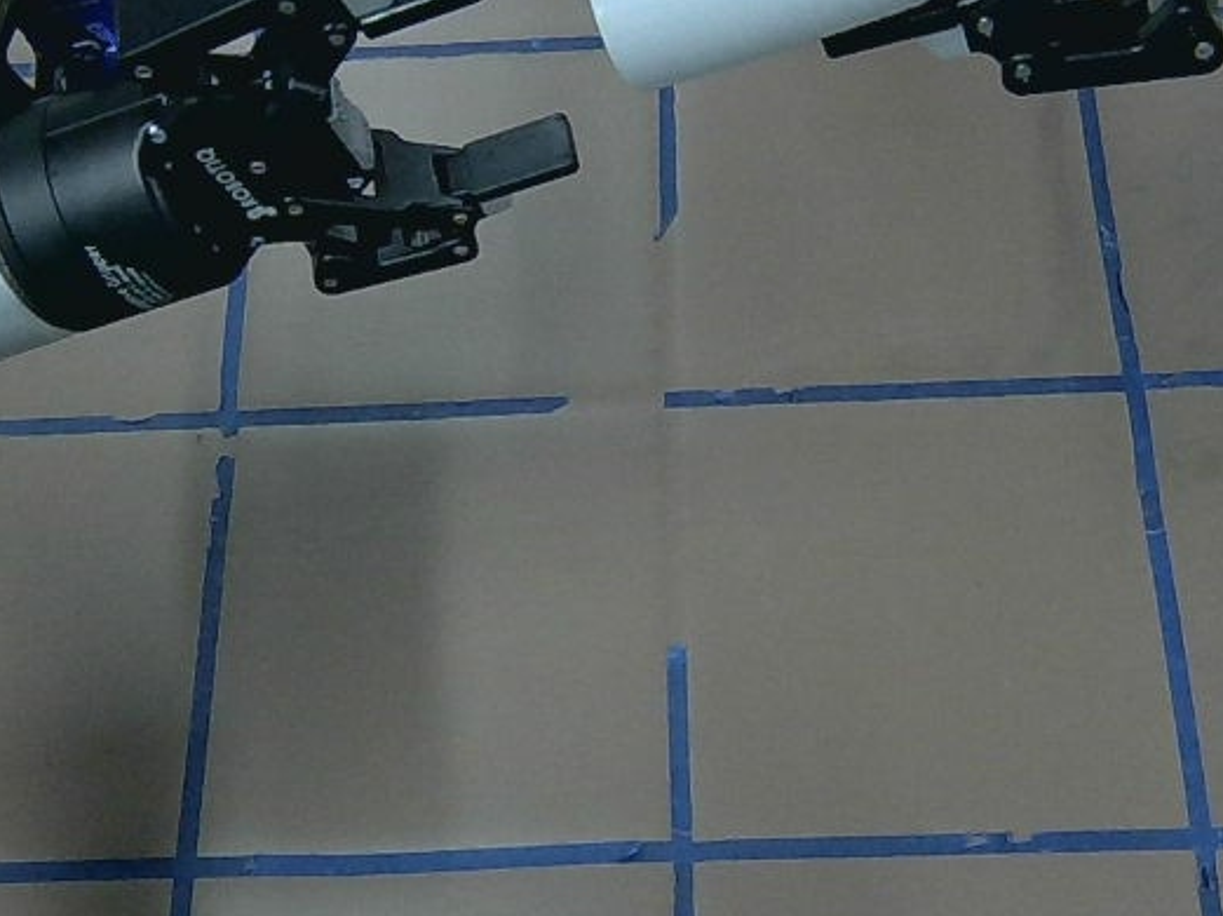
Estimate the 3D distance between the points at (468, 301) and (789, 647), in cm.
26.4
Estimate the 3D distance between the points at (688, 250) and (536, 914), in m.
0.366
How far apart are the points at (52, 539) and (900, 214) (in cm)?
49.5
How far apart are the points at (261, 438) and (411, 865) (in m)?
0.248
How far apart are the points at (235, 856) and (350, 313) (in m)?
0.298
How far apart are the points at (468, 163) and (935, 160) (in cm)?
44.5
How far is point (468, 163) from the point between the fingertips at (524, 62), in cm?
5.7
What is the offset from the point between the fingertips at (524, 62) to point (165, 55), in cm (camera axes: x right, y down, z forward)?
-9.8, 0.9, -5.0
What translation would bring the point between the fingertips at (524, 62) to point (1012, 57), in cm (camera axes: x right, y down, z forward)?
13.9, 1.3, -6.3
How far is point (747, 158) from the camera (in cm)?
94.4
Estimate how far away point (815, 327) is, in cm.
89.9
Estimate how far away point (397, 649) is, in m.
0.835
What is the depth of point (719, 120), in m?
0.956
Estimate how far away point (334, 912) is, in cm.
78.0
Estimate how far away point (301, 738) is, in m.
0.822
